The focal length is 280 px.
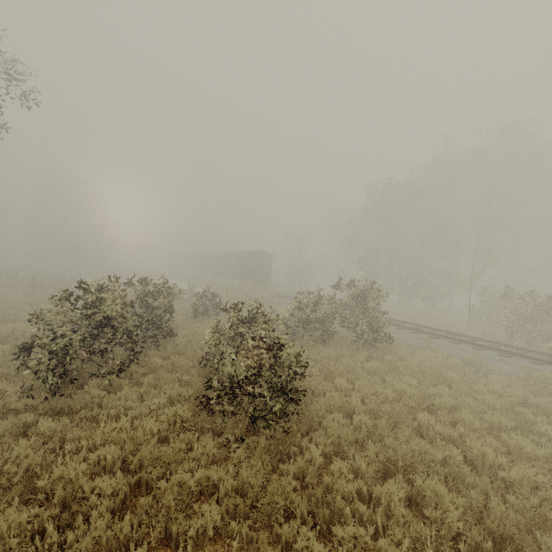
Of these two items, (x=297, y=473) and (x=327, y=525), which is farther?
(x=297, y=473)

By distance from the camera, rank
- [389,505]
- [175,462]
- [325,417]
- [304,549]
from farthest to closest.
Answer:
[325,417] → [175,462] → [389,505] → [304,549]

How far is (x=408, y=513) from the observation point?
13.6ft

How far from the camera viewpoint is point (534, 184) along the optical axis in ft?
82.9

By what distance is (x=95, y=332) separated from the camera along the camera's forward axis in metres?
7.65

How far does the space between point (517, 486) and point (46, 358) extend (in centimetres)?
999

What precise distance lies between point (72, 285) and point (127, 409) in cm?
2126

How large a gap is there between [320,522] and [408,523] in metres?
1.28

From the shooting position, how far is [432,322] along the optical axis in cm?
2112

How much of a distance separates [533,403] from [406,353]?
416 centimetres

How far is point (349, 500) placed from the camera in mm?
4477

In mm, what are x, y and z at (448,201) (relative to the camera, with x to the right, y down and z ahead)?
(16692, -7201, 26641)

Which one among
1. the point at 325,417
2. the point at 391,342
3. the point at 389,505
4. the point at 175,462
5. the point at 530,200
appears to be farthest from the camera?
the point at 530,200

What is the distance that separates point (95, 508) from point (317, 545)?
124 inches

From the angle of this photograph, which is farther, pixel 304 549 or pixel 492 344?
pixel 492 344

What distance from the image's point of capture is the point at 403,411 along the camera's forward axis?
728 centimetres

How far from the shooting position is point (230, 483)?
4.46m

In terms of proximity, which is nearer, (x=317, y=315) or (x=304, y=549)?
(x=304, y=549)

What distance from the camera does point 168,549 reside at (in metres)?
3.72

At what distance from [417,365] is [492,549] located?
26.3ft

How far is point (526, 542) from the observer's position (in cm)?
352
